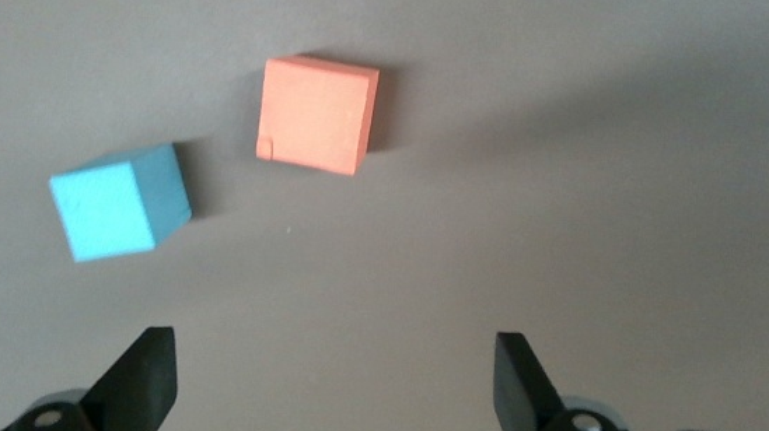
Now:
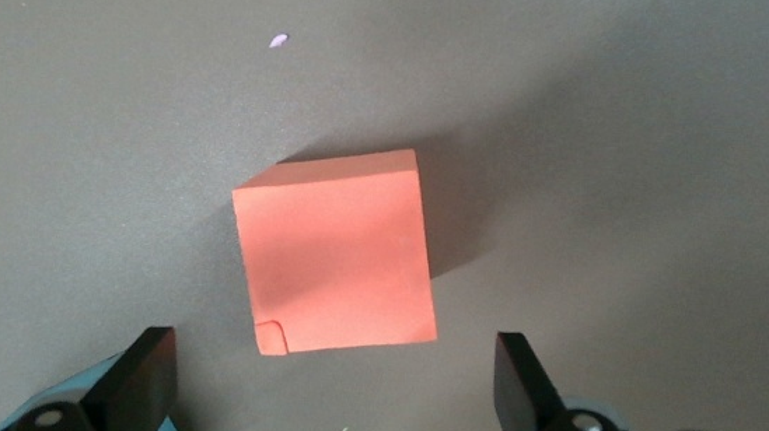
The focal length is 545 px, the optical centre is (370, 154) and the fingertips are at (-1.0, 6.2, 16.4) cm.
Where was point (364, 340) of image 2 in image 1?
[314, 163]
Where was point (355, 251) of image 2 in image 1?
[324, 113]
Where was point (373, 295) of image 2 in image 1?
[326, 140]
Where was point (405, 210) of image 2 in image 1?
[357, 98]
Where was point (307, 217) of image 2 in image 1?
[303, 87]
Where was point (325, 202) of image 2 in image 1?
[316, 81]
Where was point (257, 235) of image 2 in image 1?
[273, 88]
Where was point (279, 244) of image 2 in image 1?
[284, 97]
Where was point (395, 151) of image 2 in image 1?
[367, 68]
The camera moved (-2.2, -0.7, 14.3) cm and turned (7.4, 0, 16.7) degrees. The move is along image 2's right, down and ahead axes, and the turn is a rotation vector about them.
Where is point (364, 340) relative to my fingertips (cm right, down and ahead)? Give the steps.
Same point in image 1: (314, 163)
Lens distortion: small
Corrected for the turn = (314, 163) rotated by (-7.4, 0, -16.7) degrees = (329, 249)
Shift in y = 249 - 340 = -91 px
Pixels from centre = 249 - 154 = 95 px
Depth = (focal length · move down - pixels from centre · move ahead) / shift = (545 · (-0.7) - 95 · 14.3) / (-91) = (-381.5 - 1358.5) / (-91) = -1740 / (-91) = 19.1 cm
Right of the camera = (x - centre x) · depth / focal length = (364 - 370) · 19.1 / 545 = -0.2 cm
Down from the camera = (y - centre y) · depth / focal length = (340 - 154) · 19.1 / 545 = 6.5 cm
Offset = (right, down, depth) - fingertips = (-0.2, 6.5, 19.1) - (-1.0, 6.2, 16.4) = (0.8, 0.3, 2.7) cm
Between the fingers? no
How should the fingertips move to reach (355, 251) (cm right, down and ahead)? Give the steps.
Same point in image 1: (324, 113)
Lens distortion: small
Corrected for the turn = (324, 113) rotated by (-7.4, 0, -16.7) degrees = (324, 197)
Shift in y = 197 - 251 = -54 px
Pixels from centre = 197 - 154 = 43 px
Depth = (focal length · move down - pixels from centre · move ahead) / shift = (545 · (-0.7) - 43 · 14.3) / (-54) = (-381.5 - 614.9) / (-54) = -996.4 / (-54) = 18.5 cm
Right of the camera = (x - centre x) · depth / focal length = (355 - 370) · 18.5 / 545 = -0.5 cm
Down from the camera = (y - centre y) · depth / focal length = (251 - 154) · 18.5 / 545 = 3.3 cm
Offset = (right, down, depth) - fingertips = (-0.5, 3.3, 18.5) - (-1.0, 6.2, 16.4) = (0.5, -2.9, 2.1) cm
Between the fingers? no
